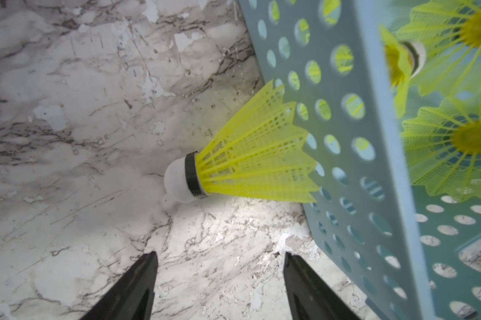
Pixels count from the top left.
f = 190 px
The shuttlecock located at column 254, row 162: lateral and vertical shift needed to align the TCP?
1. right: 1.9 cm; up: 3.9 cm
2. right: 1.9 cm; down: 3.9 cm
1. right: 1.9 cm; up: 3.9 cm
Robot self-check: advance 4 cm in gripper direction; still short of the shuttlecock located at column 254, row 162?
1. No
2. Yes
1. No
